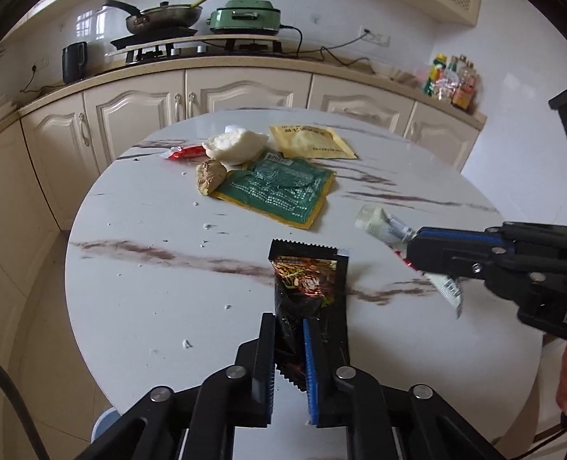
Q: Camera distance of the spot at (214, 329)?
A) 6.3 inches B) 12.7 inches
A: A
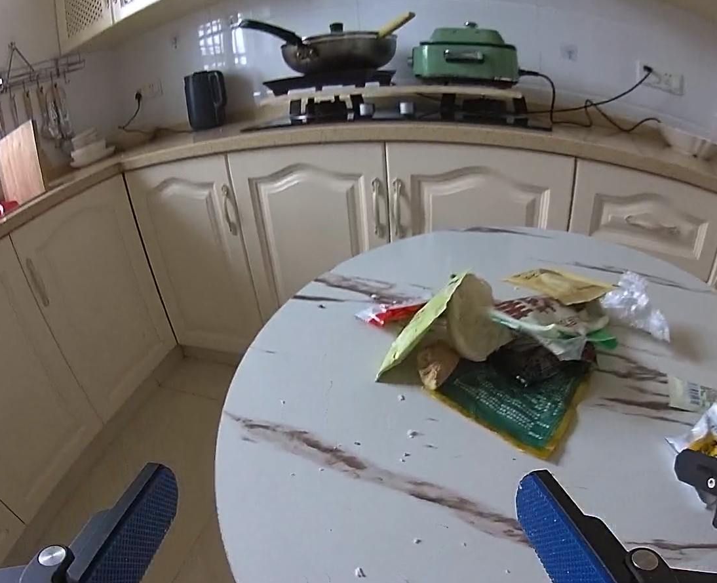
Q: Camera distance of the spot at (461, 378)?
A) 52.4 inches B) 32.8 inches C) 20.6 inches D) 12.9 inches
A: D
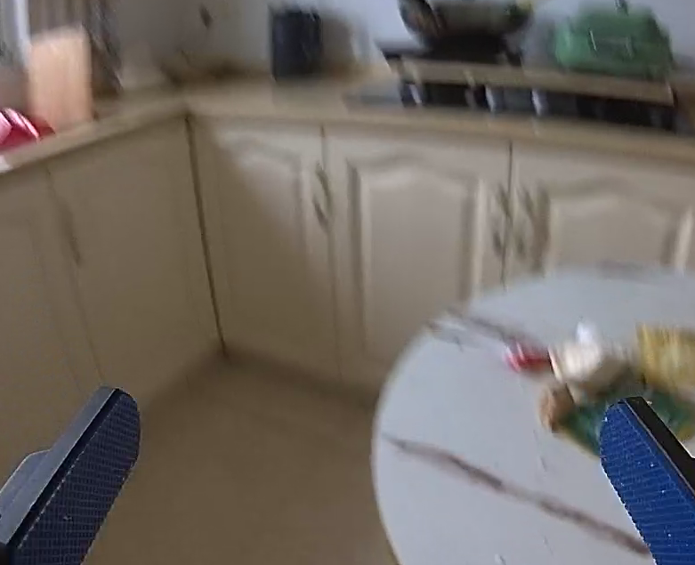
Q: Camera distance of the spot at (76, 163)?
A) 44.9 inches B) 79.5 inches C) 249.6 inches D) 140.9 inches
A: A
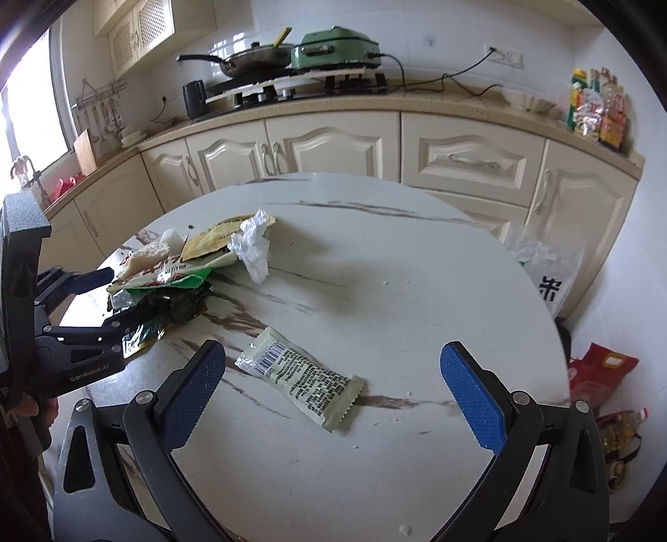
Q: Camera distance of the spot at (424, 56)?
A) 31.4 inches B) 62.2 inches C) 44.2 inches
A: A
